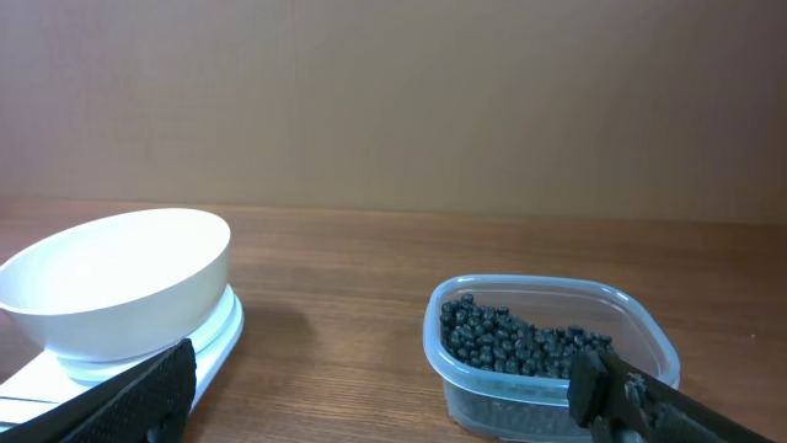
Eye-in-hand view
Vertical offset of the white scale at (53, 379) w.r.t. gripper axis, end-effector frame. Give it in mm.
166 millimeters down.
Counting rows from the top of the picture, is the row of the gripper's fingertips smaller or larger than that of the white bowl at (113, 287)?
The row number is larger for the gripper's fingertips.
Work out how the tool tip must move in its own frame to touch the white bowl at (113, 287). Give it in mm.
Shift 261 millimeters to the left, 140 millimeters down and 238 millimeters forward.
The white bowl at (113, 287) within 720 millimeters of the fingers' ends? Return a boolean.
True
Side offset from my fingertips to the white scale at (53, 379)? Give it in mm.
260 millimeters to the left, more or less.
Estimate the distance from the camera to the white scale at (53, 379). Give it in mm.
Close to 304 millimeters.
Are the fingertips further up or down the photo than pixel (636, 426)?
The fingertips are further up in the photo.
